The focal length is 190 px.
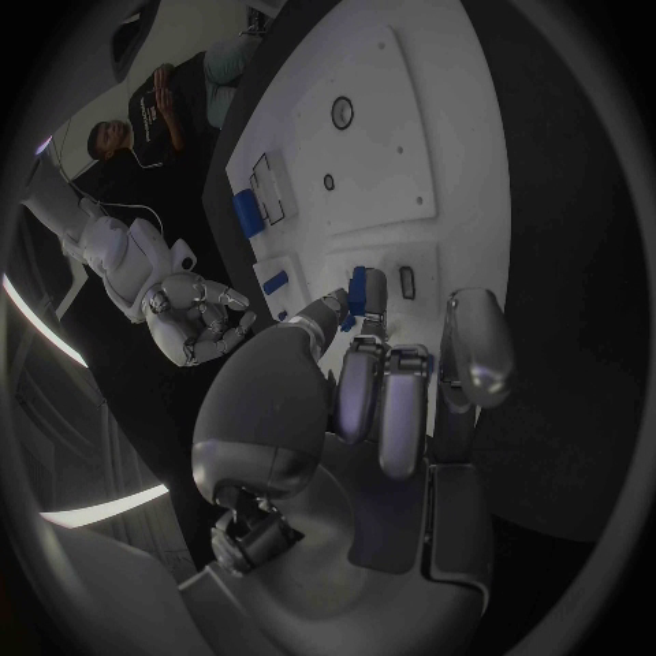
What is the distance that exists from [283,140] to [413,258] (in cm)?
17.4

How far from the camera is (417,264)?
129 millimetres

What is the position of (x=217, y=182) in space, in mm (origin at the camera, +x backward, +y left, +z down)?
(-329, 262, -271)

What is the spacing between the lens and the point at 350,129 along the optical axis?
0.11 metres

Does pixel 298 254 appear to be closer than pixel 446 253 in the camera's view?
No

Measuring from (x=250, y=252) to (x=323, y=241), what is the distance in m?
0.23

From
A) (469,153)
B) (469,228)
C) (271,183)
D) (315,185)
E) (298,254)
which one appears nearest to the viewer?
(469,153)

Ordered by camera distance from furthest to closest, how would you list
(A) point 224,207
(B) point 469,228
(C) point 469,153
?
(A) point 224,207 > (B) point 469,228 > (C) point 469,153

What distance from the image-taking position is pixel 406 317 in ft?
0.56

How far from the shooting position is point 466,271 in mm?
111

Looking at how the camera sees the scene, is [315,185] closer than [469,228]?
No

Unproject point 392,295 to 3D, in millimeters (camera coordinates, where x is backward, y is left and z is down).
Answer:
(-160, -56, -24)

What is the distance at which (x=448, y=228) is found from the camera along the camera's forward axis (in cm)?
10.7

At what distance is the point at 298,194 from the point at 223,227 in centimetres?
35.2

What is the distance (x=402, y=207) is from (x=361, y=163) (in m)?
0.04

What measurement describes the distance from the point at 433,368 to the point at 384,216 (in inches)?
4.86

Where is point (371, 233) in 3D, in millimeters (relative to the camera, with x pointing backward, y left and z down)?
(-153, -35, -68)

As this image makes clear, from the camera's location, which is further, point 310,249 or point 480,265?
point 310,249

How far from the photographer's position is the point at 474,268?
0.346ft

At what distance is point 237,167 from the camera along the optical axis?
9.55 inches

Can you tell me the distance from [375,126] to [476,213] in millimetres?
83

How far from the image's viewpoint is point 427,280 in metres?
0.13

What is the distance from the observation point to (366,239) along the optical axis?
0.16 metres
